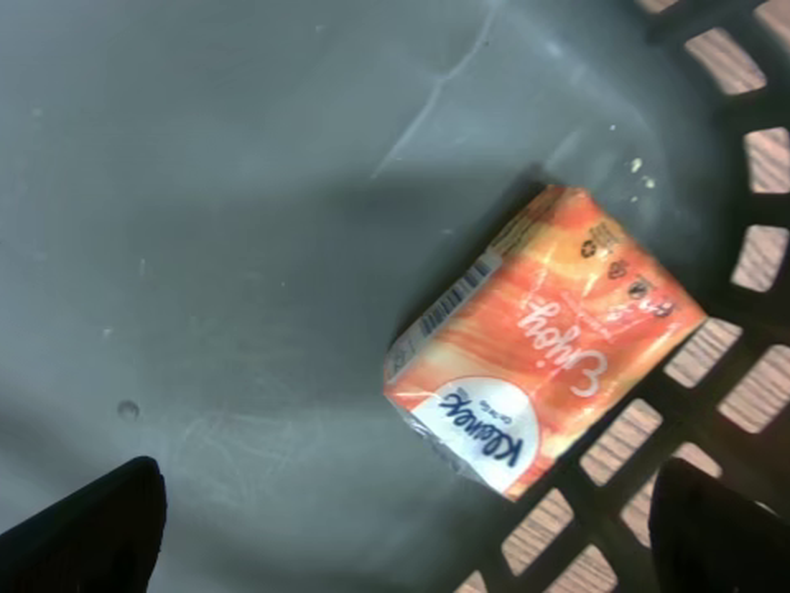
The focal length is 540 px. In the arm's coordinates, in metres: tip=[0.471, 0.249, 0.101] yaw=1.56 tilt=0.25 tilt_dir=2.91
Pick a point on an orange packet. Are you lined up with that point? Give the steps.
Orange packet: at (468, 387)
Spot straight below the gripper: (381, 343)
Gap right in the picture ≈ 0.025 m
Gap up in the picture ≈ -0.006 m
Picture right, in the arm's axes = (cos(yaw), sin(yaw)) = (cos(1.56), sin(1.56)) = (0.011, 1.000)
Picture up, in the arm's axes = (-sin(yaw), cos(yaw)) = (-1.000, 0.011)
Move = gap right × picture right + gap up × picture up = 0.025 × (0.011, 1.000) + (-0.006) × (-1.000, 0.011) = (0.006, 0.025) m
Target = tip + move = (0.471, 0.249) + (0.006, 0.025) = (0.477, 0.274) m
Length of the move = √(0.006² + 0.025²) = 0.026 m
Lined up (within 0.02 m)? 0.026 ≥ 0.02, so no
